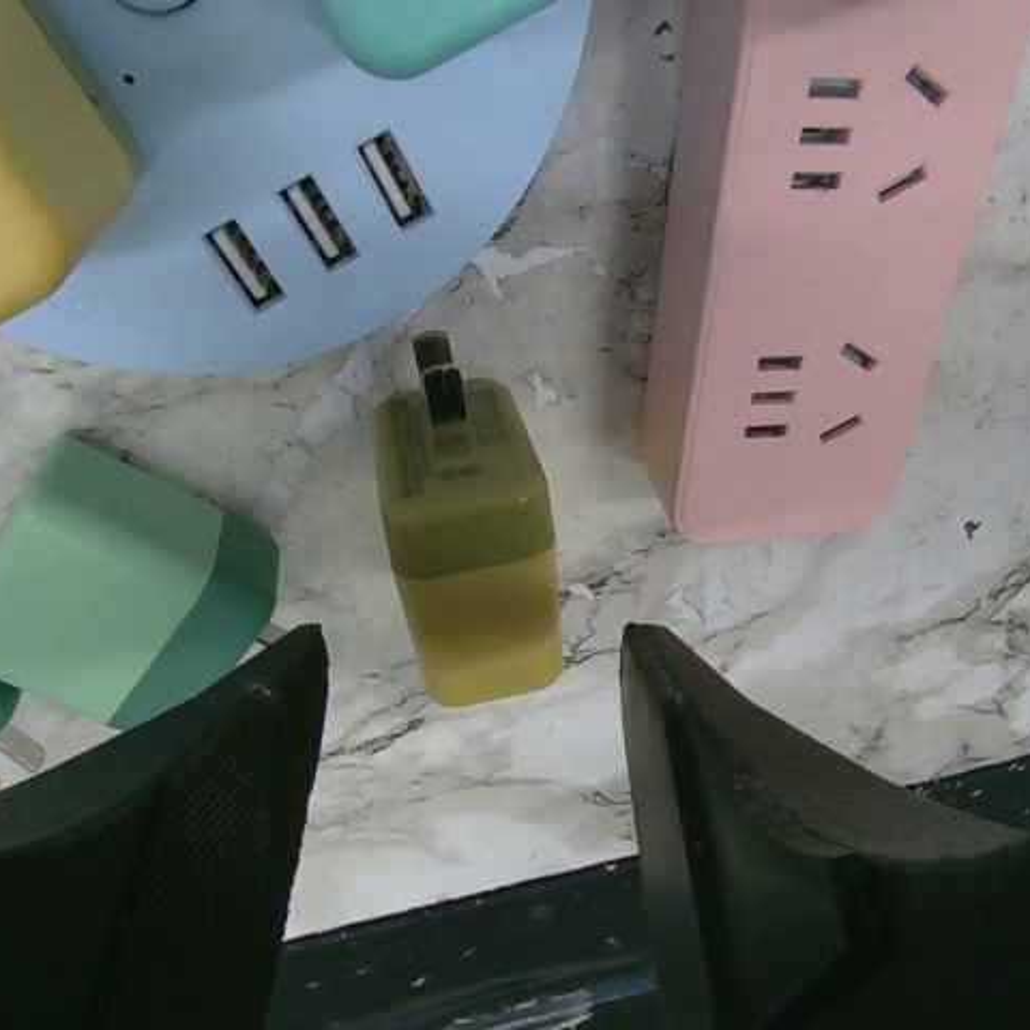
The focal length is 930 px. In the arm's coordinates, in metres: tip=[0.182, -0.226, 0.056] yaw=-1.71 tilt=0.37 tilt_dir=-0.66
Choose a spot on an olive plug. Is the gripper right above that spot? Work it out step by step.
Olive plug: at (468, 550)
Where the gripper would land: (466, 611)
Offset right in the picture ≈ 0.001 m
Offset up in the picture ≈ 0.010 m
Picture right, in the arm's axes = (cos(yaw), sin(yaw)) = (cos(-1.71), sin(-1.71)) = (-0.139, -0.990)
Picture up, in the arm's axes = (-sin(yaw), cos(yaw)) = (0.990, -0.139)
Move = offset right × picture right + offset up × picture up = 0.001 × (-0.139, -0.990) + 0.010 × (0.990, -0.139) = (0.010, -0.002) m
Goal = tip + move = (0.182, -0.226) + (0.010, -0.002) = (0.192, -0.228) m
Length of the move = √(0.010² + (-0.002)²) = 0.010 m
Lined up (within 0.02 m)? 0.010 < 0.02, so yes
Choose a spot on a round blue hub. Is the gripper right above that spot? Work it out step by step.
Round blue hub: at (288, 172)
Where the gripper would land: (466, 611)
Offset right in the picture ≈ -0.021 m
Offset up in the picture ≈ 0.069 m
Picture right, in the arm's axes = (cos(yaw), sin(yaw)) = (cos(-1.71), sin(-1.71)) = (-0.139, -0.990)
Picture up, in the arm's axes = (-sin(yaw), cos(yaw)) = (0.990, -0.139)
Move = offset right × picture right + offset up × picture up = -0.021 × (-0.139, -0.990) + 0.069 × (0.990, -0.139) = (0.071, 0.011) m
Goal = tip + move = (0.182, -0.226) + (0.071, 0.011) = (0.253, -0.215) m
Length of the move = √(0.071² + 0.011²) = 0.072 m
Lined up (within 0.02 m)? 0.072 ≥ 0.02, so no
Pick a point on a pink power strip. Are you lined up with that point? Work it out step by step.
Pink power strip: at (825, 237)
Where the gripper would land: (466, 611)
Offset right in the picture ≈ 0.059 m
Offset up in the picture ≈ 0.057 m
Picture right, in the arm's axes = (cos(yaw), sin(yaw)) = (cos(-1.71), sin(-1.71)) = (-0.139, -0.990)
Picture up, in the arm's axes = (-sin(yaw), cos(yaw)) = (0.990, -0.139)
Move = offset right × picture right + offset up × picture up = 0.059 × (-0.139, -0.990) + 0.057 × (0.990, -0.139) = (0.048, -0.066) m
Goal = tip + move = (0.182, -0.226) + (0.048, -0.066) = (0.230, -0.292) m
Length of the move = √(0.048² + (-0.066)²) = 0.082 m
Lined up (within 0.02 m)? 0.082 ≥ 0.02, so no
